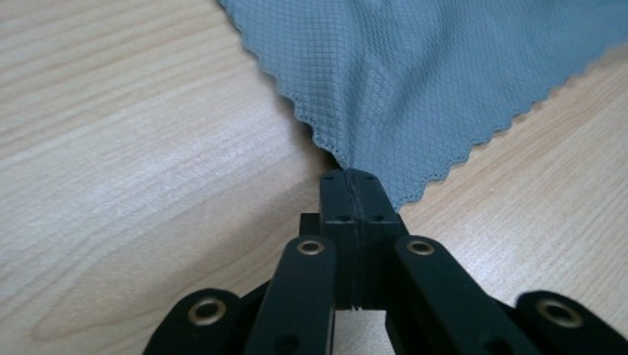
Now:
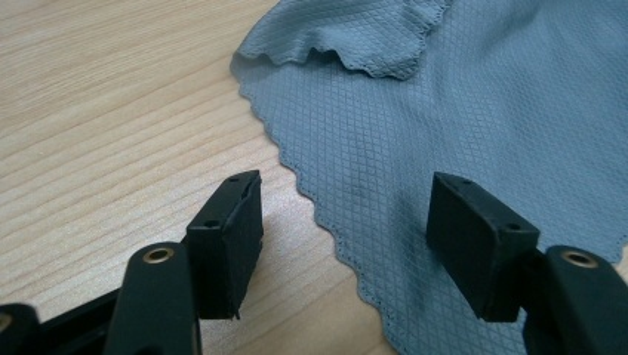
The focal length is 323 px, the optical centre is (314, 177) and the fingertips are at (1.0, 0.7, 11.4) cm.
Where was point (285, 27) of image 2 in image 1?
out of view
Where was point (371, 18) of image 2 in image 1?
out of view
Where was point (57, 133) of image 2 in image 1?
out of view
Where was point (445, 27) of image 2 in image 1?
out of view
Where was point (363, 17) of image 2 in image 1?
out of view
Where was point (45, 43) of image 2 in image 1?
out of view
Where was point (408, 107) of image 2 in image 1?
[356, 1]
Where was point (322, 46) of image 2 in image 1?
out of view
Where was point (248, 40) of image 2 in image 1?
out of view
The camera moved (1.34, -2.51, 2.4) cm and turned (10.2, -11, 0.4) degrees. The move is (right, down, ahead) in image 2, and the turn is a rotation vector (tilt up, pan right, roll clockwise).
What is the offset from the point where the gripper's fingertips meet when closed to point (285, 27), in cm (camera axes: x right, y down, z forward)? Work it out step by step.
In image 1: out of view, so can't triangulate
Depth by eye ≈ 14.6 cm
Right of the camera = (x − centre x) × depth ÷ focal length = (285 − 314) × 14.6 ÷ 323 = -1.3 cm
Down from the camera = (y − centre y) × depth ÷ focal length = (27 − 177) × 14.6 ÷ 323 = -6.8 cm
From the fingertips = (right, down, depth) − fingertips = (-1.3, -6.8, 14.6) − (1.0, 0.7, 11.4) = (-2.3, -7.5, 3.2) cm
Would the fingertips close on that exact spot? no
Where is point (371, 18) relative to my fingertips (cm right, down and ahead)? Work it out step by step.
In image 1: out of view, so can't triangulate
Depth by eye ≈ 15.5 cm
Right of the camera = (x − centre x) × depth ÷ focal length = (371 − 314) × 15.5 ÷ 323 = 2.7 cm
Down from the camera = (y − centre y) × depth ÷ focal length = (18 − 177) × 15.5 ÷ 323 = -7.6 cm
From the fingertips = (right, down, depth) − fingertips = (2.7, -7.6, 15.5) − (1.0, 0.7, 11.4) = (1.7, -8.3, 4.1) cm
Would the fingertips close on that exact spot? no
